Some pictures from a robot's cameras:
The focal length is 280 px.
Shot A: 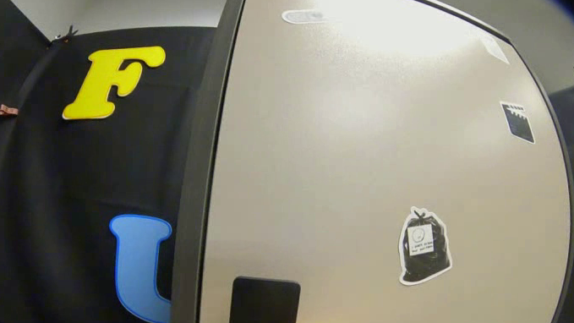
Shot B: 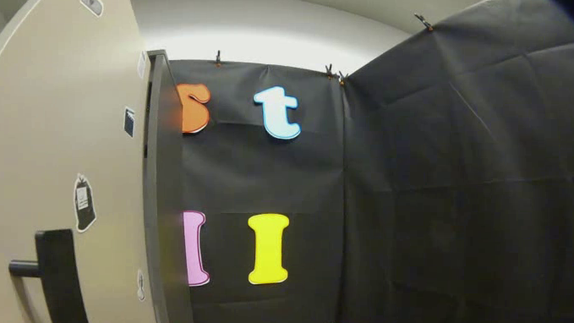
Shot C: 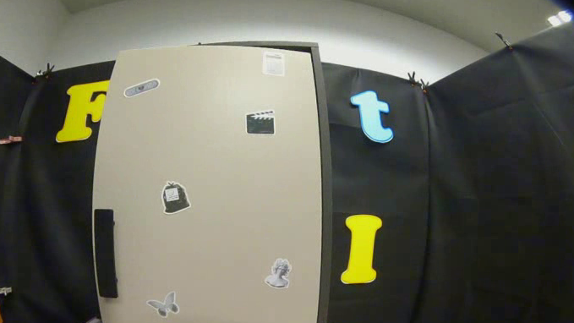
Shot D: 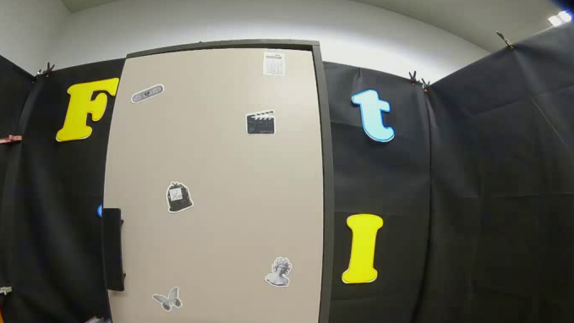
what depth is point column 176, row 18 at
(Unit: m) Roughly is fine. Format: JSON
{"estimate_m": 1.23}
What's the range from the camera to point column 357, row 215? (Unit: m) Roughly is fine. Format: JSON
{"estimate_m": 0.98}
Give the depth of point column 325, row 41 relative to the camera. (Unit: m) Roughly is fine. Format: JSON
{"estimate_m": 1.23}
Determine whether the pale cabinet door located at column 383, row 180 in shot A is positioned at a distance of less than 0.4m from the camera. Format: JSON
{"estimate": true}
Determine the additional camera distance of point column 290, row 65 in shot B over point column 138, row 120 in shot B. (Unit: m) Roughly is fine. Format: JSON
{"estimate_m": 0.80}
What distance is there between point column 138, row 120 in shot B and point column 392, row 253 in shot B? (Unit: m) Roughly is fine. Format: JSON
{"estimate_m": 0.78}
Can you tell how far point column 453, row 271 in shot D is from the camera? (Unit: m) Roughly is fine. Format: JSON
{"estimate_m": 0.81}
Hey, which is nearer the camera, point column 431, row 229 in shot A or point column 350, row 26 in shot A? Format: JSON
{"estimate": "point column 431, row 229 in shot A"}
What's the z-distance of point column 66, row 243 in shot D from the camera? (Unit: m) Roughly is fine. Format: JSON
{"estimate_m": 0.73}
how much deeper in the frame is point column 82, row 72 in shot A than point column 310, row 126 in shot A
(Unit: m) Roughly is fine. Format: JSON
{"estimate_m": 0.46}
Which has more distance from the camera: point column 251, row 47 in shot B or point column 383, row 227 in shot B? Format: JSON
{"estimate": "point column 251, row 47 in shot B"}
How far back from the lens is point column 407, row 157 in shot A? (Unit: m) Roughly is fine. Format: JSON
{"estimate_m": 0.20}
